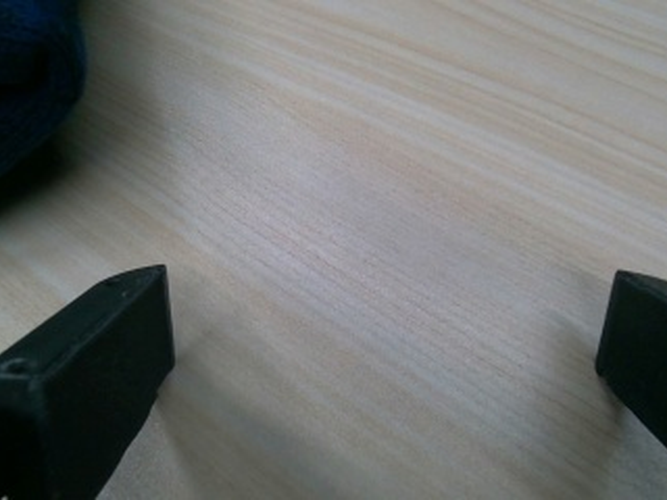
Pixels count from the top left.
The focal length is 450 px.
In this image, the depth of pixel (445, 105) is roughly 5 in.
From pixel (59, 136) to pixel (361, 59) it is 4 in.
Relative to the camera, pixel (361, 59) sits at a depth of 6 in.
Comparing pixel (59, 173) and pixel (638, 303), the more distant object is pixel (59, 173).
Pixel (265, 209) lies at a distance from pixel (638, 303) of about 3 in.
